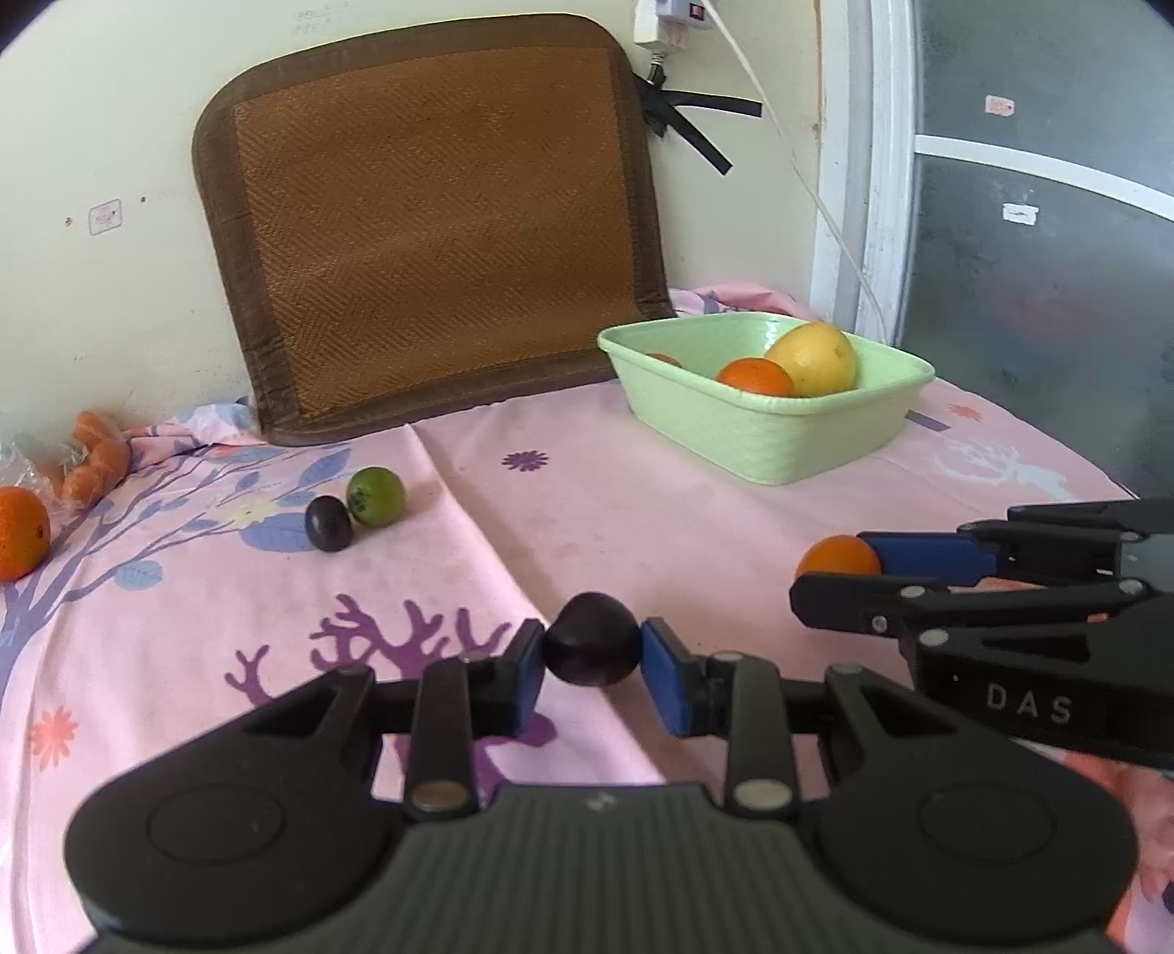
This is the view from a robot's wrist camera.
Panning a tight window horizontally from the green fruit @ (376, 496) toward the dark purple plum: is that a pan to the left or right? right
If the robot finishes with the green fruit @ (376, 496) and moves on to the dark purple plum, is its sideways motion in the image to the right or left? right
If the image were cropped to keep only x >= width / 2, would the light green basket @ (771, 434) be cut out? no
Suppose the left side of the image were blacked out. Would the light green basket @ (771, 434) be hidden? no
